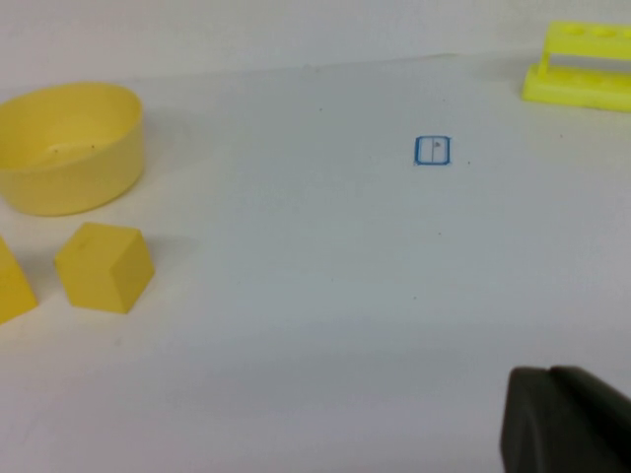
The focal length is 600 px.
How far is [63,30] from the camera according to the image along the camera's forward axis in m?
0.574

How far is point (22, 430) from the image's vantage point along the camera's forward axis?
30.7 cm

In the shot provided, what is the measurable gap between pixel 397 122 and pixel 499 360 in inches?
9.97

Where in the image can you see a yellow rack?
[582,73]

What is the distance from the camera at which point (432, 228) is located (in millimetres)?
403

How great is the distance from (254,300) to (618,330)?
0.675ft

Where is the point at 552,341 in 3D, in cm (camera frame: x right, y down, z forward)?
(13.0, 5.0, 32.7)

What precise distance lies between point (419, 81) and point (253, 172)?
0.199 m

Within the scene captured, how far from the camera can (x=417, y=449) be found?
285 mm

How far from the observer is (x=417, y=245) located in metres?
0.391

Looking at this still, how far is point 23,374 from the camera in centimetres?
33.3

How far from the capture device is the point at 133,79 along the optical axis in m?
0.604

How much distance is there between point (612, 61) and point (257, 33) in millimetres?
331

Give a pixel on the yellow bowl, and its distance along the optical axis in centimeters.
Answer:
[69, 148], 50.1 centimeters

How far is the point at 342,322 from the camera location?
13.64 inches

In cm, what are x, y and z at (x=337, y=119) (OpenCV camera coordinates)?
(2.1, -11.3, 51.9)

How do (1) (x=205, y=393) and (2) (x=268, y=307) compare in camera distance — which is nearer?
(1) (x=205, y=393)

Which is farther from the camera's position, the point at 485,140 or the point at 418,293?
the point at 485,140

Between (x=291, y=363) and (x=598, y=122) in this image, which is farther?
(x=598, y=122)
